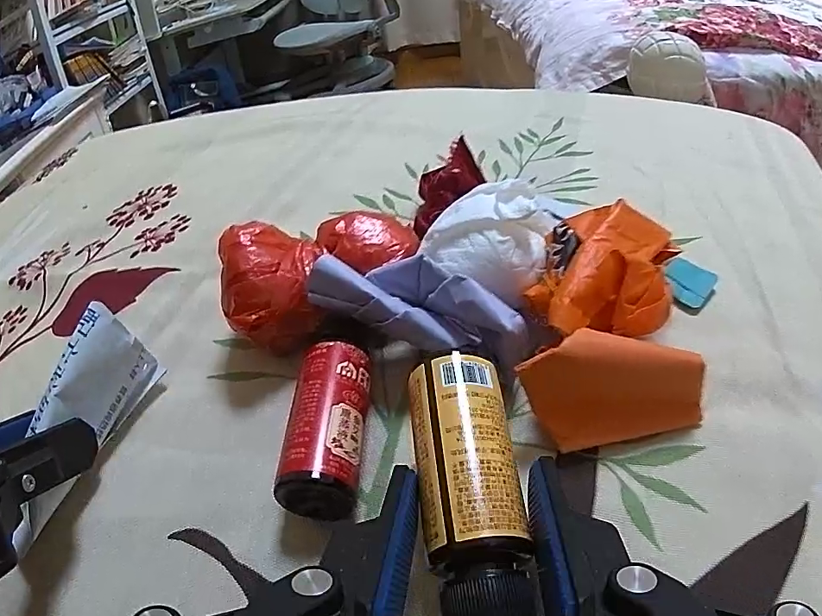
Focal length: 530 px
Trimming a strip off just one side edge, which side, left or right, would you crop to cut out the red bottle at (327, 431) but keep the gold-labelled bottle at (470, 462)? left
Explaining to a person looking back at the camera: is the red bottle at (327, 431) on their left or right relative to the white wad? right
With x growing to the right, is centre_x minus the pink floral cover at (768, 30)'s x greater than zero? no
